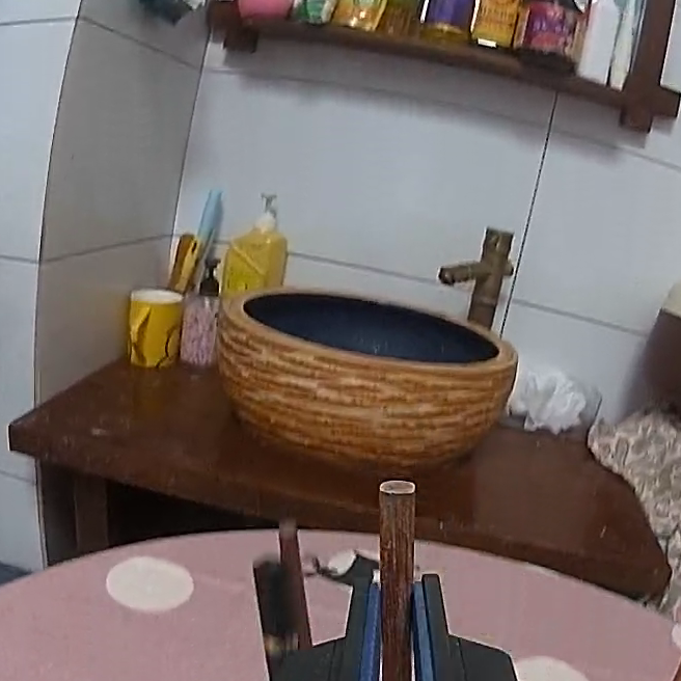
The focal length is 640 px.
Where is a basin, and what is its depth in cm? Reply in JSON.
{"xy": [329, 376], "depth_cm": 64.1}
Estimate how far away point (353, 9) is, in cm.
79.6
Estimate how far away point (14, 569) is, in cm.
78.6
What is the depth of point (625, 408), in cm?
107.5
